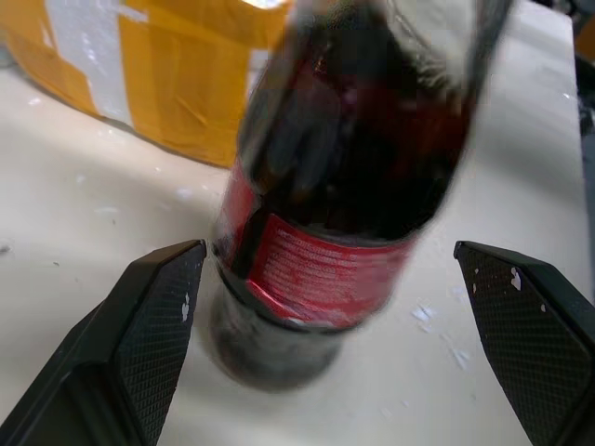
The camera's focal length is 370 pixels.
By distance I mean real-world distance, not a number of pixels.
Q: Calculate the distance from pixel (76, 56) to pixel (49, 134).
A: The 3D distance between pixel (76, 56) and pixel (49, 134) comes to 0.051 meters.
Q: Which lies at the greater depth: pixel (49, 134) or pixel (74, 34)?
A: Of pixel (49, 134) and pixel (74, 34), the camera is farther from pixel (49, 134).
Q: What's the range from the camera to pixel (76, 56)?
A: Along the camera's viewing axis, pixel (76, 56) is 0.182 meters out.
